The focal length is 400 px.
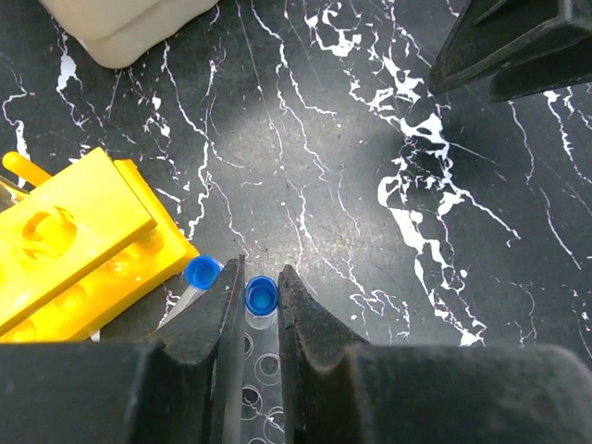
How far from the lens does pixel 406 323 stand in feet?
0.77

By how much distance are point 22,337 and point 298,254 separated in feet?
0.51

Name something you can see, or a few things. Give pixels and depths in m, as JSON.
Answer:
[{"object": "yellow rack", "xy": [40, 268], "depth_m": 0.141}, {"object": "beige tub", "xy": [125, 28], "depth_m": 0.229}, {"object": "blue-capped tube", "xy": [261, 295], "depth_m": 0.141}, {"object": "worktop", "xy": [326, 166], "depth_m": 0.258}]

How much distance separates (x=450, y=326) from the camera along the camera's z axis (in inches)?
9.32

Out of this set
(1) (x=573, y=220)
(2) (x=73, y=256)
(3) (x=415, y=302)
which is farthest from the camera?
(1) (x=573, y=220)

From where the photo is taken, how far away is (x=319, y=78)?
0.28m

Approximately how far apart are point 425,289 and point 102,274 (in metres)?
0.19

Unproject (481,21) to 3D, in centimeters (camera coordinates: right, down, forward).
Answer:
(8.5, -9.2, 18.9)

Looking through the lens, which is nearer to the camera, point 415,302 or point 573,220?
point 415,302

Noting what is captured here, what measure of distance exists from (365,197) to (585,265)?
0.14m

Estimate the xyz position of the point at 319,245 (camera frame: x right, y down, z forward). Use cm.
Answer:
(1.4, 1.4, 24.4)

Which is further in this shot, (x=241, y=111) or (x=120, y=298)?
(x=241, y=111)

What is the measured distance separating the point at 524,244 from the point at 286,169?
154mm

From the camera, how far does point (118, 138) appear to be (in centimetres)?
25.3

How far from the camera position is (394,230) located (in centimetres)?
25.0

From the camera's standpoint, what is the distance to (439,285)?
0.24 meters

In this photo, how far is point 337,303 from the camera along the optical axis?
0.23 metres

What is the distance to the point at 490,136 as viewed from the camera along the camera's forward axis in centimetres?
27.2
